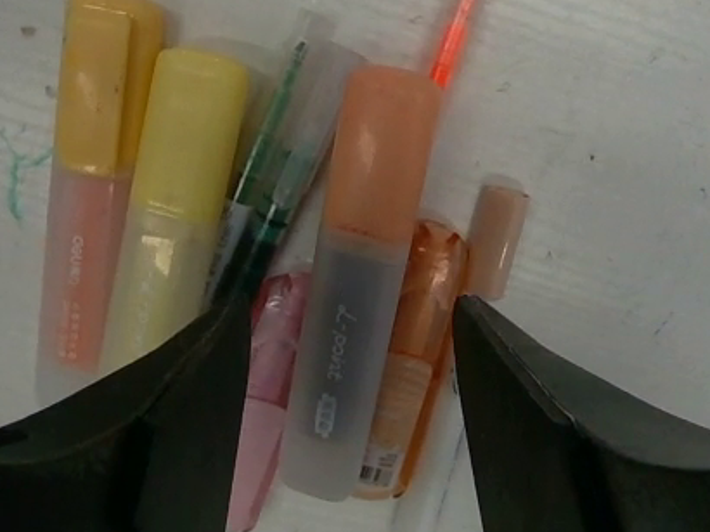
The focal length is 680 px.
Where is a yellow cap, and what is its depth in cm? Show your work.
Pixel: (113, 28)
Edges: (59, 77), (148, 86)
Apparent span = √((148 − 59)² + (86 − 77)²) = 89 px
Real span ≈ 2.1 cm
Depth = focal length × real span / apparent span = 680 × 2.1 / 89 = 16.0 cm
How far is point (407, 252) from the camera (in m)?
0.17
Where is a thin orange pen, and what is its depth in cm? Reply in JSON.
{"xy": [449, 54], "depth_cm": 17.7}
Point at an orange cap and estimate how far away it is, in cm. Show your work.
Pixel: (390, 103)
Edges: (362, 237), (399, 67)
Apparent span = √((399 − 362)² + (237 − 67)²) = 174 px
Real span ≈ 4.1 cm
Depth = focal length × real span / apparent span = 680 × 4.1 / 174 = 16.0 cm
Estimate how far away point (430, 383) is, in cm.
19.5
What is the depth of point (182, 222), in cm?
17.2
